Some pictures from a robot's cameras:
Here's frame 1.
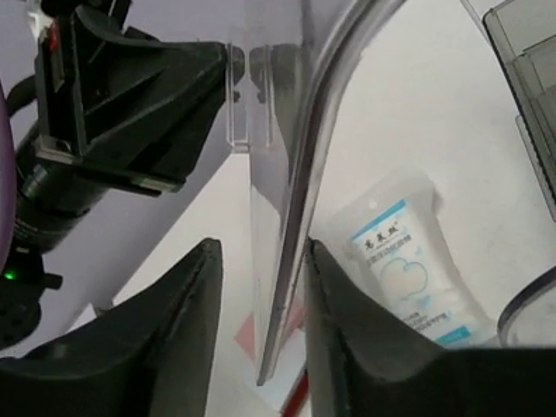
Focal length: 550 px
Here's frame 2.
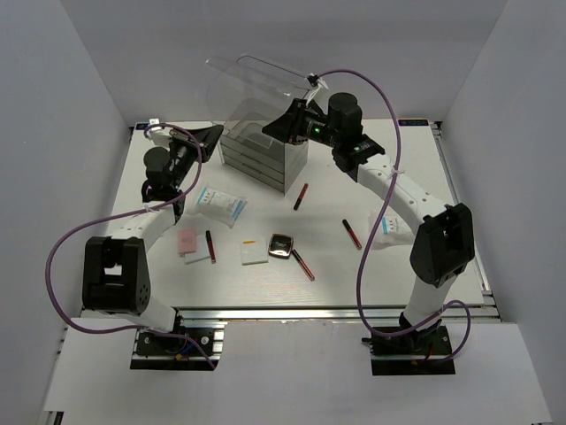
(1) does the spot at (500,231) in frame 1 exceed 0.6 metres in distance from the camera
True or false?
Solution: False.
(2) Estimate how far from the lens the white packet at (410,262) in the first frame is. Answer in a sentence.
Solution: That's 0.448 metres.
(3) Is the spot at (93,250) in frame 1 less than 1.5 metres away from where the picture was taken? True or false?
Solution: True.
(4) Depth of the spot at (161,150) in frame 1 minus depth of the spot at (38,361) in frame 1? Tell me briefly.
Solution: Just about 0.202 metres.
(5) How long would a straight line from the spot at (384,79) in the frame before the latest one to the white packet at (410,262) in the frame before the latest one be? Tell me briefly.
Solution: Somewhere around 0.248 metres.
